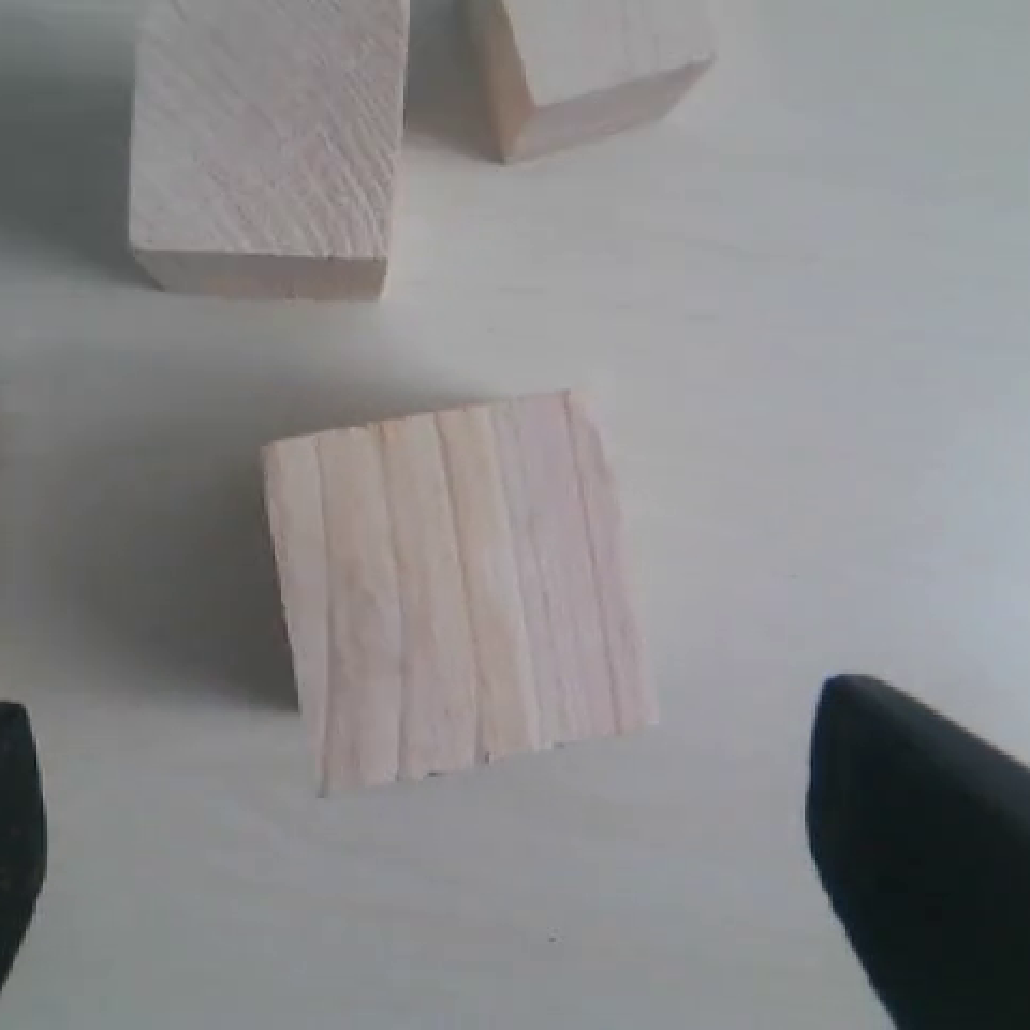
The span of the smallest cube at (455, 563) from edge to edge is 5.9 cm.
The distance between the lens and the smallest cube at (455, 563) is 17.9 cm.
